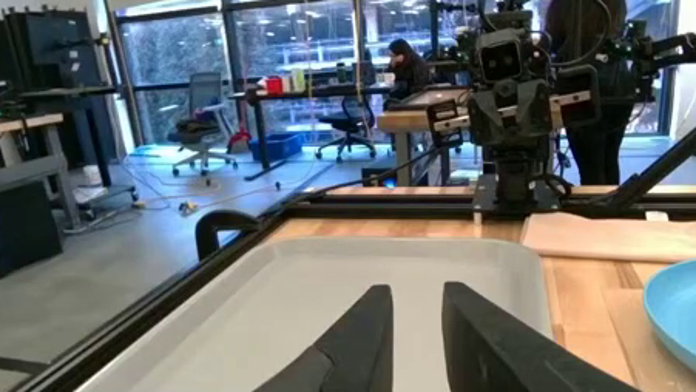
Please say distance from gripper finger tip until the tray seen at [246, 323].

421mm

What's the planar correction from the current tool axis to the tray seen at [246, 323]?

141mm left, then 212mm down

